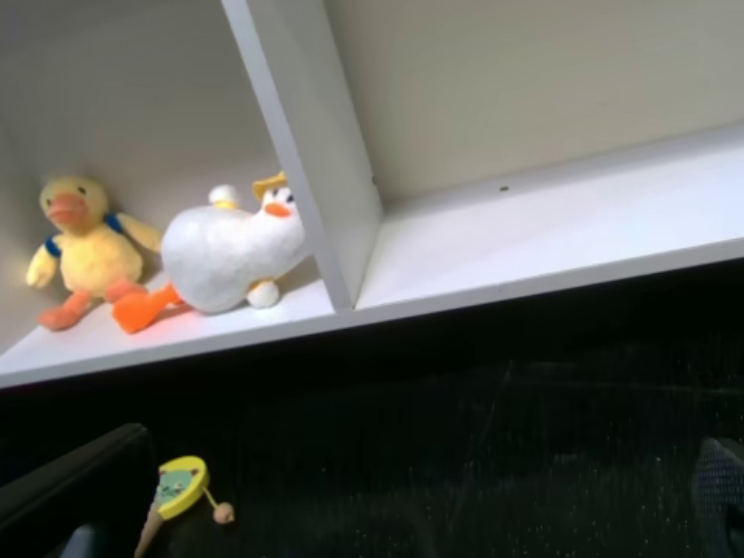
Is it a move to the right to line the TCP up with the plush duck at pixel (92, 250)? Answer yes or no.
No.
how far ahead along the gripper direction is the plush duck at pixel (92, 250)
Round it. Answer in a sentence.
The approach depth from the fingertips to the plush duck at pixel (92, 250) is about 12 inches.
